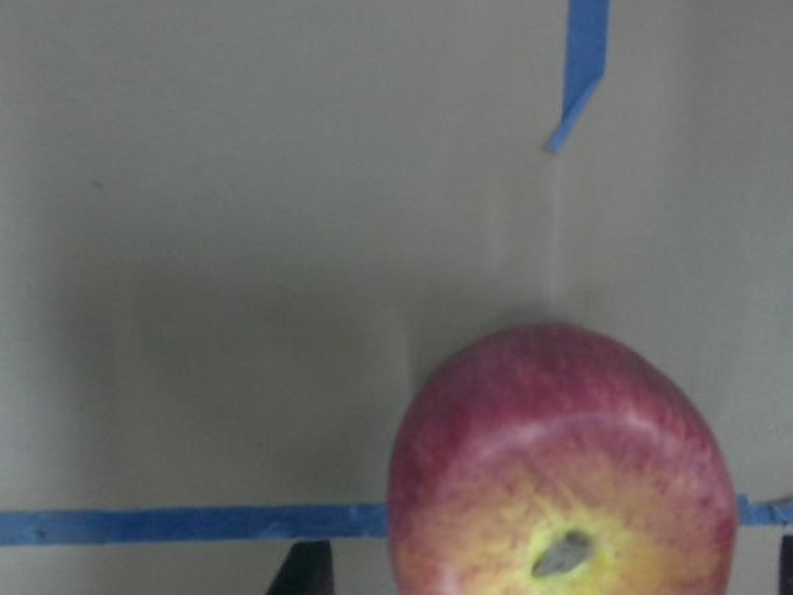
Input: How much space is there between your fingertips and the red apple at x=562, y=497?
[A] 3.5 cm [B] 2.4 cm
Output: [A] 3.5 cm
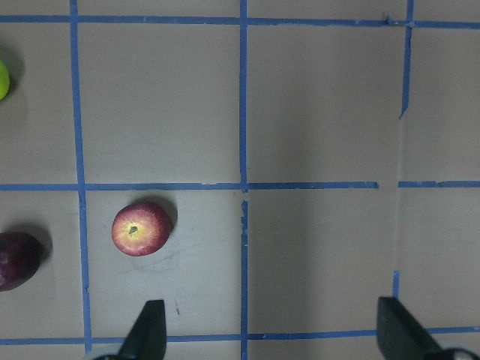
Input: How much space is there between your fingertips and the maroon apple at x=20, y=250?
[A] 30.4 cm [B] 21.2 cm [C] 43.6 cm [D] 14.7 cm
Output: [C] 43.6 cm
